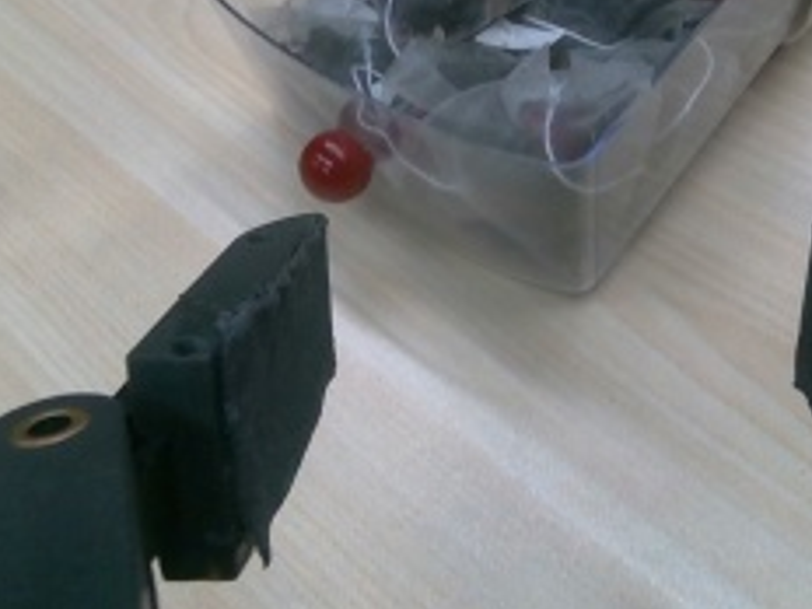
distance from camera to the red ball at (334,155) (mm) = 176
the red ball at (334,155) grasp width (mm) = 16
